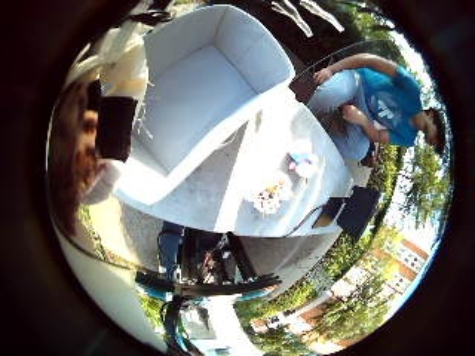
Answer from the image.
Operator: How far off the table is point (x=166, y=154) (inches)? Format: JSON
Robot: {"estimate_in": 0.7}
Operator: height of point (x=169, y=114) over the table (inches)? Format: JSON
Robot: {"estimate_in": 0.6}
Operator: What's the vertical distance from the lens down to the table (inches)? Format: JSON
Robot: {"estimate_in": 12.4}
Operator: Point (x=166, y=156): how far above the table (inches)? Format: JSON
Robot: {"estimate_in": 0.7}
